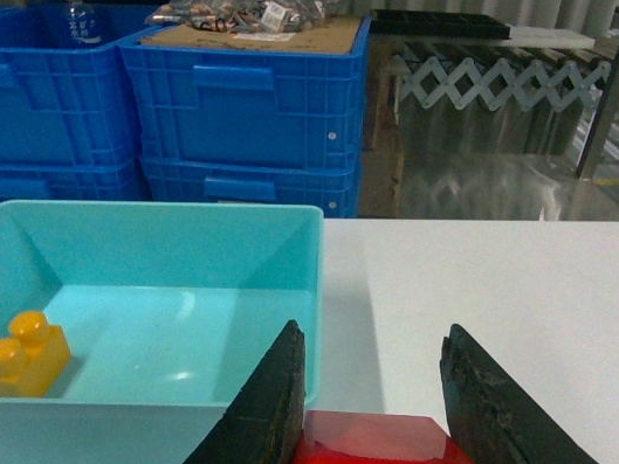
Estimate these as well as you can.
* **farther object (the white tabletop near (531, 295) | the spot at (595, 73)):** spot at (595, 73)
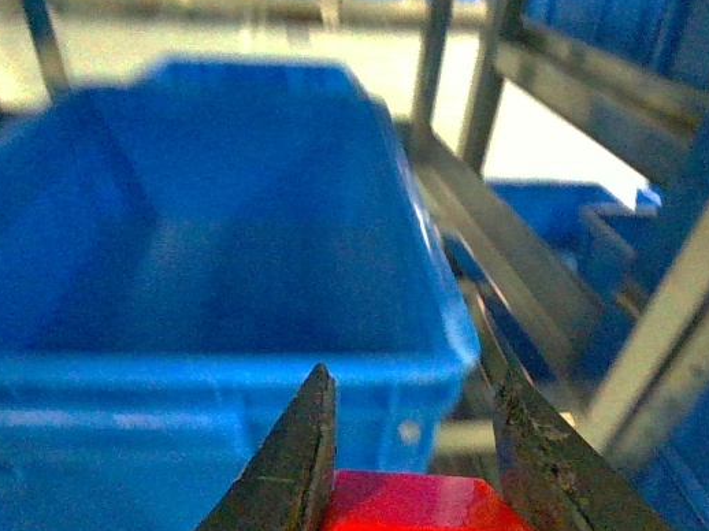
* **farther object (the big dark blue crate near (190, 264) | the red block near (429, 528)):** big dark blue crate
